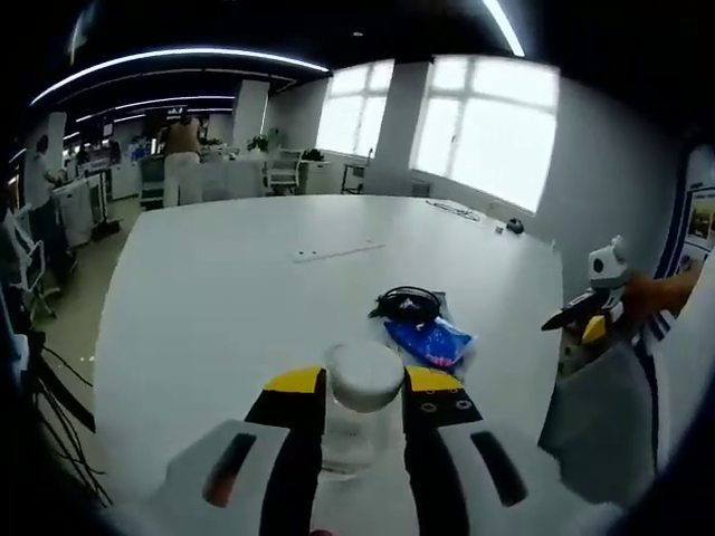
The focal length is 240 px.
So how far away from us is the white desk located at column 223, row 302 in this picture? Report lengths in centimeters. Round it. 34 cm, roughly.
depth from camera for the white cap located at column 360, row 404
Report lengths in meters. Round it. That's 0.09 m.
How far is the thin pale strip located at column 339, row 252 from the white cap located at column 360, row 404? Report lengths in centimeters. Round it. 52 cm or so.
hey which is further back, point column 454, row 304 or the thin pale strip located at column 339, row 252 The thin pale strip located at column 339, row 252 is further.
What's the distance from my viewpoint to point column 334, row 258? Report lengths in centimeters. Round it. That's 56 cm.
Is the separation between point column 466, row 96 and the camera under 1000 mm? No
